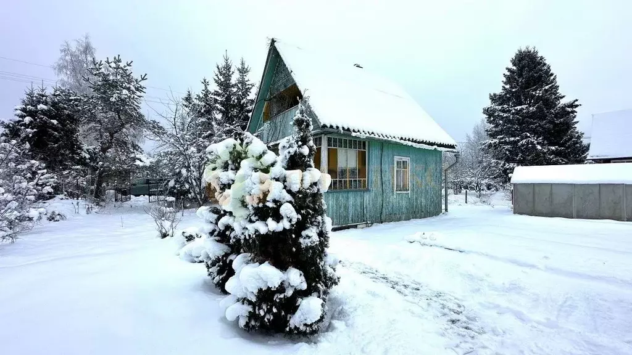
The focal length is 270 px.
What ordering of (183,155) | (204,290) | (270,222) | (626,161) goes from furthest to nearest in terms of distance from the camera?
(626,161)
(183,155)
(204,290)
(270,222)

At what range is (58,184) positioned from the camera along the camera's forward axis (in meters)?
14.0

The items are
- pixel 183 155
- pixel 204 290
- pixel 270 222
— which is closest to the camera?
pixel 270 222

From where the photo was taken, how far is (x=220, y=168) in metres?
3.79

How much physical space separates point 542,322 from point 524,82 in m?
21.2

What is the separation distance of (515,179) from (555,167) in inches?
62.5

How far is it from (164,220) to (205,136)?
27.8ft

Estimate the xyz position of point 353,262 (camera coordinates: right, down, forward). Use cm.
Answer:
(76, 172, 548)

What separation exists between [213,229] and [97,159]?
1637cm

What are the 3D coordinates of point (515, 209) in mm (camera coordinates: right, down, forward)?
(8367, 1336, 11328)

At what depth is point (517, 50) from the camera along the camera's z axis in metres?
19.3

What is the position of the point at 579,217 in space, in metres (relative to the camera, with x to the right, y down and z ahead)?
(9.61, 1.45, 9.81)

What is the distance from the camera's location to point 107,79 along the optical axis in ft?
50.6

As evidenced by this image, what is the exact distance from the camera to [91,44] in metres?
22.9

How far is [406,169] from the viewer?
35.2ft

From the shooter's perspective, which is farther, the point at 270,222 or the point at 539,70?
the point at 539,70

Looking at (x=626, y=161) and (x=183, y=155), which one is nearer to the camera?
(x=183, y=155)

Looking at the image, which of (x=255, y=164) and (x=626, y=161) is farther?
(x=626, y=161)

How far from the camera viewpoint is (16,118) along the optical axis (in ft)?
44.6

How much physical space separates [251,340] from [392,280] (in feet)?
8.68

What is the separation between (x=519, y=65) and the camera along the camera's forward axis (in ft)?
61.9

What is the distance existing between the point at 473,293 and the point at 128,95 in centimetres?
1885

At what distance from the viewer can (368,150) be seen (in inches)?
370
